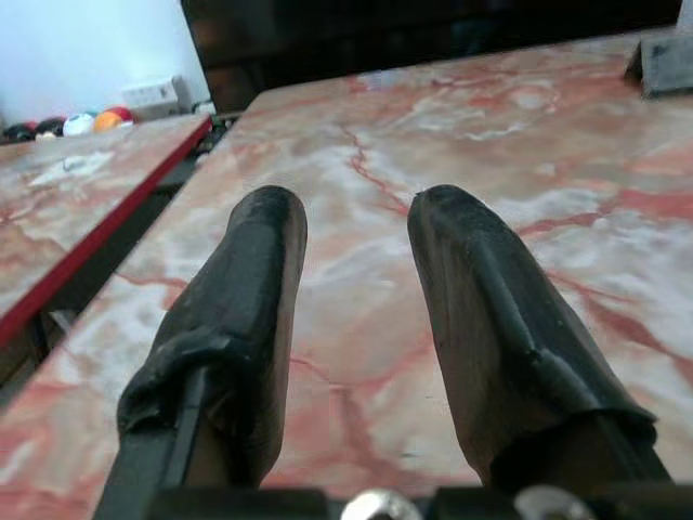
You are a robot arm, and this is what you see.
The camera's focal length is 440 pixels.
[request] quick q: the spot at pixel (615, 90) farther from cam than the spot at pixel (491, 156)?
[reply] yes
[request] quick q: the spot at pixel (238, 135) farther from cam than the spot at pixel (520, 100)?
[reply] yes
[request] quick q: the spot at pixel (367, 226) farther from cam than the spot at pixel (481, 233)?
[reply] yes
[request] Depth to the spot at pixel (637, 489), please.
[reply] 6 cm
[request] Not the pixel distance, the real one: how far is the spot at pixel (481, 233) from the spot at pixel (491, 156)?
[reply] 35 cm
[request] Not the pixel distance, the real one: how far is the spot at pixel (637, 489) from the spot at pixel (615, 90)?
[reply] 54 cm
